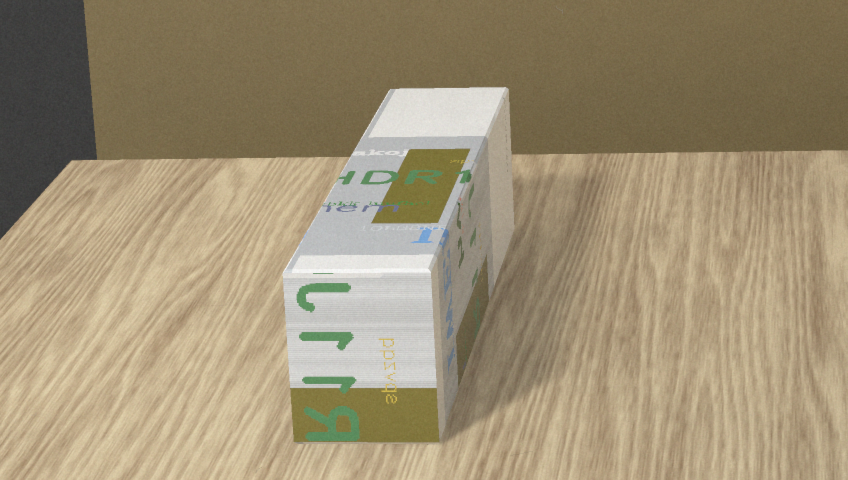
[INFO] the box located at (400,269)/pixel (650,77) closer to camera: box located at (400,269)
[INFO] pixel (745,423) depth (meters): 0.726
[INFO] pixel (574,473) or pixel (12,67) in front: pixel (574,473)
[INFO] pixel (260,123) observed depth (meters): 1.074
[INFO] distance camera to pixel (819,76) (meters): 1.042
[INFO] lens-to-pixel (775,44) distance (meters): 1.040
